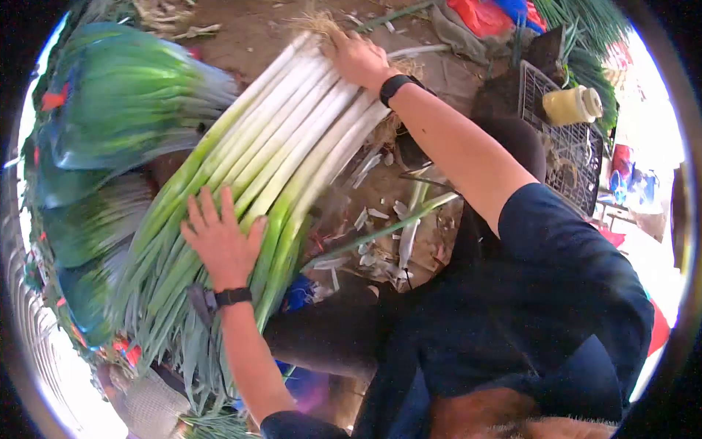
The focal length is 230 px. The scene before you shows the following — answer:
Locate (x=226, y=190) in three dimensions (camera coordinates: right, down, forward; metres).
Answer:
(-0.207, -0.049, 0.334)

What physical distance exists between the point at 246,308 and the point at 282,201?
18.8 cm

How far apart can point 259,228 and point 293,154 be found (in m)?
0.137

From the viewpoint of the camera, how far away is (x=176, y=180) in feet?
1.100

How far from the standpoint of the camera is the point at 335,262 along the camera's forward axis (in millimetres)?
808

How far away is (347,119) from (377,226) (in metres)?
0.473

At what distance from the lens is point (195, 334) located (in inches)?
13.08

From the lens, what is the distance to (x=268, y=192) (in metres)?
0.354

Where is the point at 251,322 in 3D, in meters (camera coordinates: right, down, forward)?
(-0.155, 0.163, 0.304)

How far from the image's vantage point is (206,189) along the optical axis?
0.336 meters

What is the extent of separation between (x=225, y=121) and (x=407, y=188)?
1.933 ft

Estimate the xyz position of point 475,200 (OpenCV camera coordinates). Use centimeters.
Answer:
(16.0, -2.4, 25.8)

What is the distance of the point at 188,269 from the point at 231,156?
0.713 feet

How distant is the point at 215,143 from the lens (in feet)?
1.117

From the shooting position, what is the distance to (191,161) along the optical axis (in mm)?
340

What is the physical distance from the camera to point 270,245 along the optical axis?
1.195 feet

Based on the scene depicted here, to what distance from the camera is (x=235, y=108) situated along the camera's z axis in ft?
1.116
